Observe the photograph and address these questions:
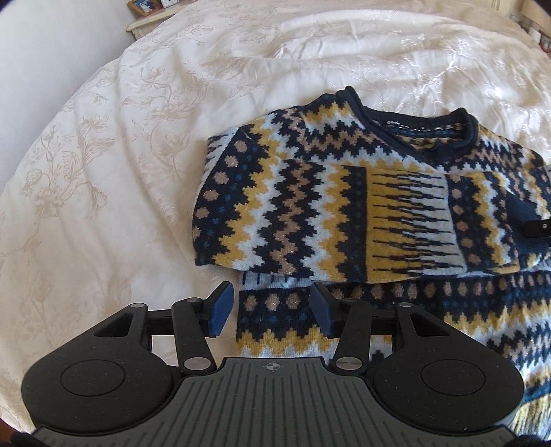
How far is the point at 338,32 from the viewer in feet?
1.293

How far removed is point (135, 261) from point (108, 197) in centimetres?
9.7

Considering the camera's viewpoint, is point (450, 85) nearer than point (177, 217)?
No

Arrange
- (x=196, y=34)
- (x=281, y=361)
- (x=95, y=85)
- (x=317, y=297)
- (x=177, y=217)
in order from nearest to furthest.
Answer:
(x=281, y=361), (x=317, y=297), (x=177, y=217), (x=95, y=85), (x=196, y=34)

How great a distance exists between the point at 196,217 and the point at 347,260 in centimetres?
12.8

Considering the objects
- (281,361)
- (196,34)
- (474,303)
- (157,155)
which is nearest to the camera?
(281,361)

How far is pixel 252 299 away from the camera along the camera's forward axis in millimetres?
198

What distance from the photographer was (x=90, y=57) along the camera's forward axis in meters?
0.925

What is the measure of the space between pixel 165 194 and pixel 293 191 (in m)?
0.134

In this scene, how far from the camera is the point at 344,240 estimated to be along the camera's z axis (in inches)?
8.02

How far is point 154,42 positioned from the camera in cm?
49.5

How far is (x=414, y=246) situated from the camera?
7.59 inches

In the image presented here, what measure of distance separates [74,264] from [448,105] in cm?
54.7

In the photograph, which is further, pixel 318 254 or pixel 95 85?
pixel 95 85

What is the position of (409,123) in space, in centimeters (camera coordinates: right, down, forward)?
(17.5, -13.6, 27.2)

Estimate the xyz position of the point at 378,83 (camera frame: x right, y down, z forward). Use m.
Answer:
(0.153, -0.212, 0.303)

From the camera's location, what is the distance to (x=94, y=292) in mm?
226

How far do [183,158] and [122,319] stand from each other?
0.228 m

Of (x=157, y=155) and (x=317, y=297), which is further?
(x=157, y=155)

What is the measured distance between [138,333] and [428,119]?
36.9 centimetres

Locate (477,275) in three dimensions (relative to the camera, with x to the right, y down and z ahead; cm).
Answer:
(19.1, 4.3, 17.9)

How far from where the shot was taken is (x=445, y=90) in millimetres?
292

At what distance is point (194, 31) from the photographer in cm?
48.5
